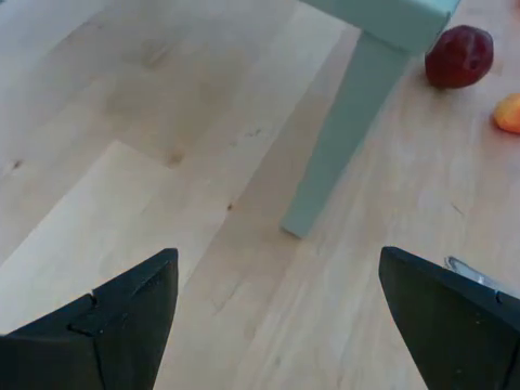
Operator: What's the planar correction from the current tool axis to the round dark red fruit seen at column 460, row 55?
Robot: right: 15.0 cm; up: 6.7 cm
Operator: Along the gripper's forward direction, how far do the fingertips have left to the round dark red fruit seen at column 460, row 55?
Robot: approx. 18.4 cm
